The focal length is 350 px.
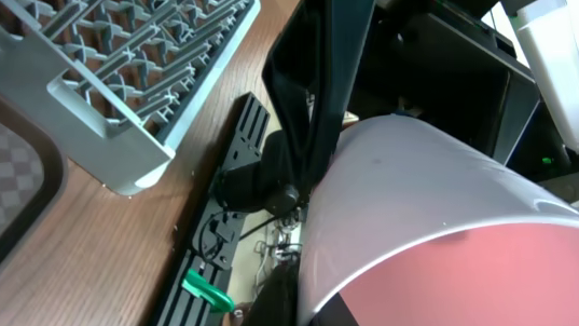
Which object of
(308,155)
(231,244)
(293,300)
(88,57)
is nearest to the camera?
(293,300)

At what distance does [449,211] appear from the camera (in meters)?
0.068

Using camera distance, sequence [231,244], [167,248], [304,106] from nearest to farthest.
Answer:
[304,106] → [167,248] → [231,244]

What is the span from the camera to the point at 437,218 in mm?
67

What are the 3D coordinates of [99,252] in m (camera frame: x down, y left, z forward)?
(0.087, 0.185, 0.344)

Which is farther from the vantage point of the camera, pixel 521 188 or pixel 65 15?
pixel 65 15

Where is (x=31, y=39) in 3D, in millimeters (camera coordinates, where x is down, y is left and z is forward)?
(-91, 190, 258)

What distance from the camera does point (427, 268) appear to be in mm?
138

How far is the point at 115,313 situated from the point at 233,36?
430mm

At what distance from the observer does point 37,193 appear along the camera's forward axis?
1.016 ft

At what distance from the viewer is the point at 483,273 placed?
4.97 inches

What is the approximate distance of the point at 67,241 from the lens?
12.71 inches

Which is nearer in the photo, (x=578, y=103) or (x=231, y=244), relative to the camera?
(x=578, y=103)

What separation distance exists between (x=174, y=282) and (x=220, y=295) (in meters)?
0.056

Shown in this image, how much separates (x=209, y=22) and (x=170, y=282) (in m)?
0.385

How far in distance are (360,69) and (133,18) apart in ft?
1.233

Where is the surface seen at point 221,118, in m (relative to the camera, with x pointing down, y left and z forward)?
(-0.071, 0.106, 0.554)

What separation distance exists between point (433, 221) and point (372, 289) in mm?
82

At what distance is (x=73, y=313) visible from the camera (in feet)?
1.024

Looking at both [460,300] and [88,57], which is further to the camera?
[88,57]

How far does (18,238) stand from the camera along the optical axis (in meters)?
0.288

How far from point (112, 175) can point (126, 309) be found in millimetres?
135

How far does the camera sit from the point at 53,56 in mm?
266
